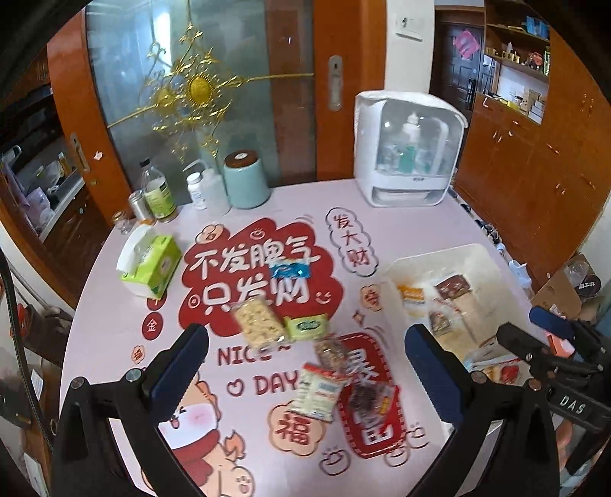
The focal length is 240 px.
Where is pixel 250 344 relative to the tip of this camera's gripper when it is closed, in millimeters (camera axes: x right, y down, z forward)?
(-84, 99, 218)

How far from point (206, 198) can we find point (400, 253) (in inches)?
19.39

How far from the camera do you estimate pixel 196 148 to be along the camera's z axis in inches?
22.41

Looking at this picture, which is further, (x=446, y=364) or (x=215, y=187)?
(x=215, y=187)

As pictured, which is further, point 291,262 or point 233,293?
point 291,262

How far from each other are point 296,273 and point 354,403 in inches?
10.43

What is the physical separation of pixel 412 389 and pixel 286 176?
664 millimetres

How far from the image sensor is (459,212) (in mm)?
580

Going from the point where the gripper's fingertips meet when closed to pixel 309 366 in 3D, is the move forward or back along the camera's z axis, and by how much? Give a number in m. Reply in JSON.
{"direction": "forward", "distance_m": 0.206}

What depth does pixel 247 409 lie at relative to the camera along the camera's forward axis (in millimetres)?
297

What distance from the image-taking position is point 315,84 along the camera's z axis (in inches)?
19.20

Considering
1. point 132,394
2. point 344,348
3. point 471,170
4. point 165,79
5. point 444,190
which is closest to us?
point 132,394

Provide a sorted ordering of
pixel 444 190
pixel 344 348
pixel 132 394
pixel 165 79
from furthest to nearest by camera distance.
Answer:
pixel 444 190 > pixel 165 79 > pixel 344 348 > pixel 132 394

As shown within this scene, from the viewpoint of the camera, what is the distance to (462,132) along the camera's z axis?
0.42 metres

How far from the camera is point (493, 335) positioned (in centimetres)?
31.7

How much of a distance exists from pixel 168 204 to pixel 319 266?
45.2 cm

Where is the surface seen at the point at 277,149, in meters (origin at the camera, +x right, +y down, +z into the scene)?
(-0.078, -0.326, 0.643)

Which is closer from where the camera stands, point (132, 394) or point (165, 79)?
point (132, 394)

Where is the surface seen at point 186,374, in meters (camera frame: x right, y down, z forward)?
(-0.050, 0.050, 0.083)

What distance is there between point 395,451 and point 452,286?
0.32 metres

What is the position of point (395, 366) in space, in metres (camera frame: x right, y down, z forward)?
(0.149, 0.173, 0.332)

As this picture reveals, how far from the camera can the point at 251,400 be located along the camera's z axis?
30.7cm

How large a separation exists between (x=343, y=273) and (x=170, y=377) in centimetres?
41.0

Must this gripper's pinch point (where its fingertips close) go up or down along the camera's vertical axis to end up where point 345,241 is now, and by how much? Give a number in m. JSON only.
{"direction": "up", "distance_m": 0.075}

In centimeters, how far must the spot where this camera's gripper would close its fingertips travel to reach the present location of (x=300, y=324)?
25.6

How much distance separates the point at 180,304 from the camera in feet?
1.38

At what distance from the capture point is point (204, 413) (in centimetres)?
28.8
